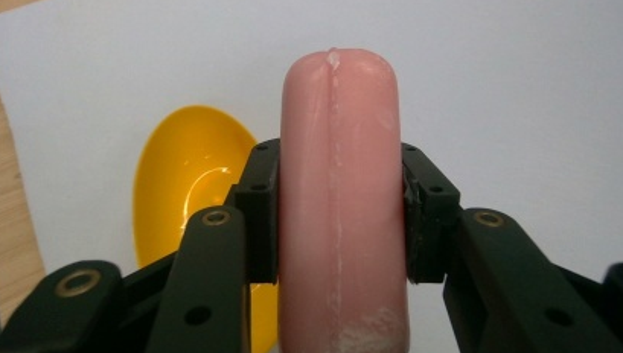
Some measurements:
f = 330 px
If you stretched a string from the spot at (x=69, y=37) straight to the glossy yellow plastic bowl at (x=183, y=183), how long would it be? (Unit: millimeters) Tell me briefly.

Roughly 177 millimeters.

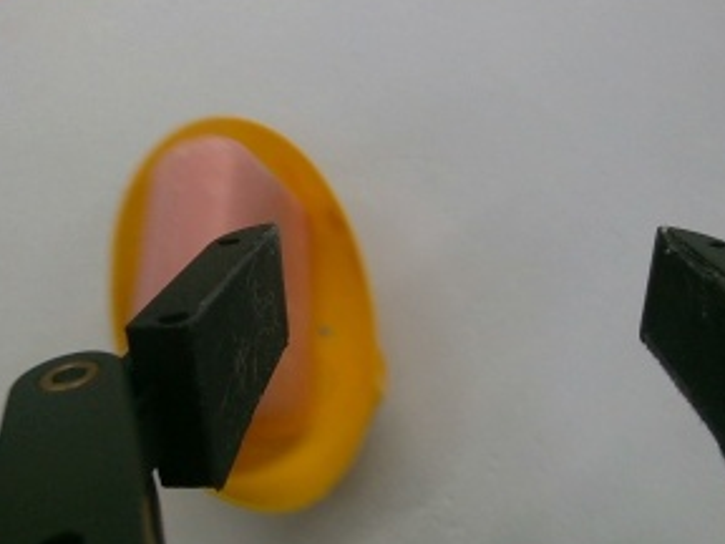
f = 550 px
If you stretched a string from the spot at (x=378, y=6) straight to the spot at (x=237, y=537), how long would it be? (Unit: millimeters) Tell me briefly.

Roughly 259 millimeters.

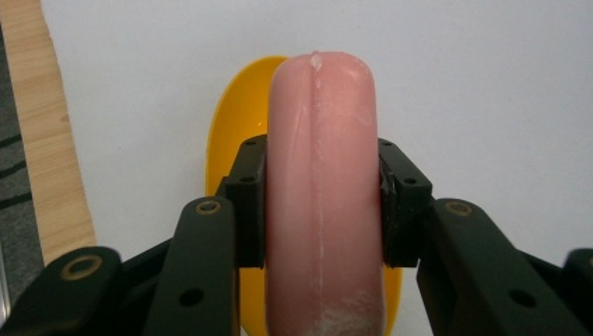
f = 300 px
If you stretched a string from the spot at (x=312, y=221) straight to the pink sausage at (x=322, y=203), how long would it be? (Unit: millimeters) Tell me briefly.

Roughly 5 millimeters.

